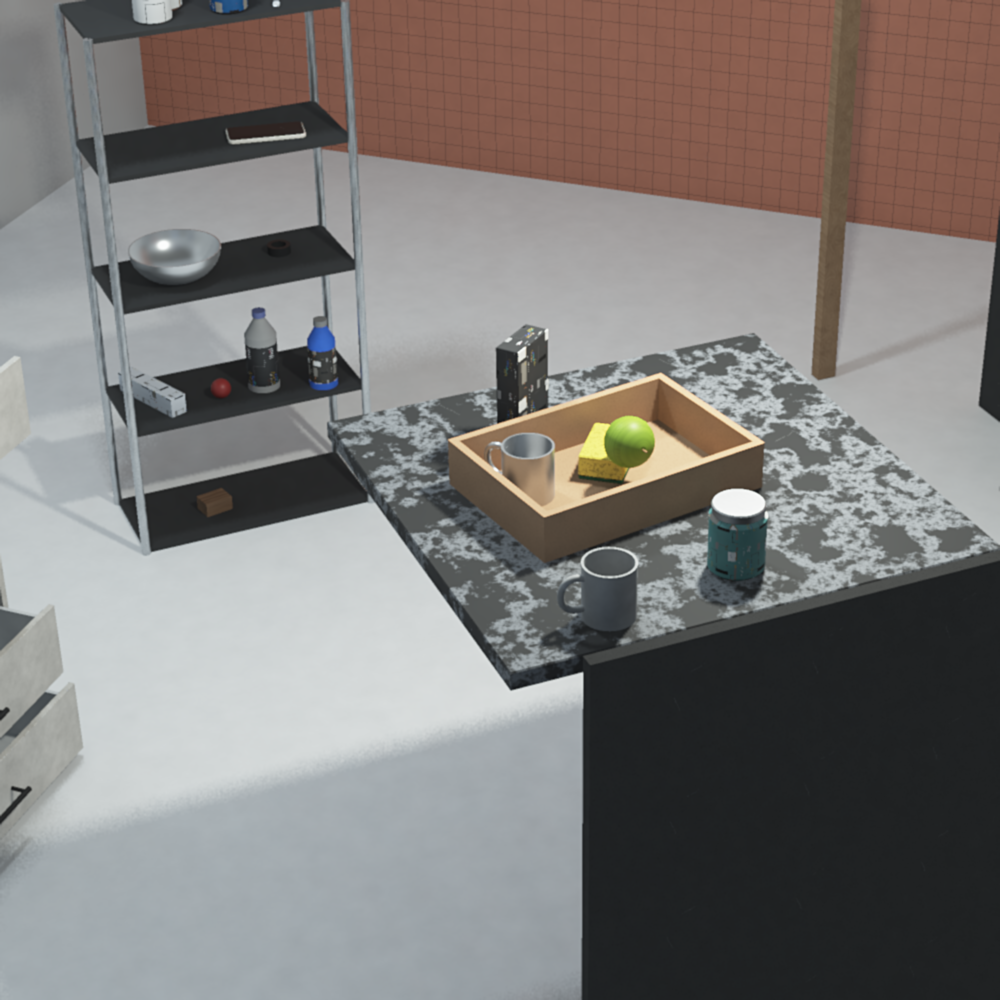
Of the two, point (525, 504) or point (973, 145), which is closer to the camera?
point (525, 504)

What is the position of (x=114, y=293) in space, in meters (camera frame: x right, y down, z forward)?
(-0.778, -0.417, 4.493)

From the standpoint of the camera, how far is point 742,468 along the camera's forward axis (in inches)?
127.20

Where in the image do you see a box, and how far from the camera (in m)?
(522,373), 3.293 m

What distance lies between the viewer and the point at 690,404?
335.3 centimetres

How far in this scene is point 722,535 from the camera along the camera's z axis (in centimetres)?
302.0

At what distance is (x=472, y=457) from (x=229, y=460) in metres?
2.044

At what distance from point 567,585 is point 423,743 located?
136.0 cm

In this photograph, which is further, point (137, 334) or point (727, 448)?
point (137, 334)

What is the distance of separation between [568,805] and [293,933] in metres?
0.581

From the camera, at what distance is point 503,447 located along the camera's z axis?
126.74 inches

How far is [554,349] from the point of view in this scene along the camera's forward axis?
18.450 ft

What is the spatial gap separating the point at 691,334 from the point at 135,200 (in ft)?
5.903

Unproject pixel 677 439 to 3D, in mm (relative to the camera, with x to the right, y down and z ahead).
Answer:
(270, -92, 3390)

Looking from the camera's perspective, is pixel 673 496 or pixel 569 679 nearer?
pixel 673 496

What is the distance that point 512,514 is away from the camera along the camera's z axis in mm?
3143

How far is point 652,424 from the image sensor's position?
11.260 feet

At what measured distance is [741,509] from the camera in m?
3.014
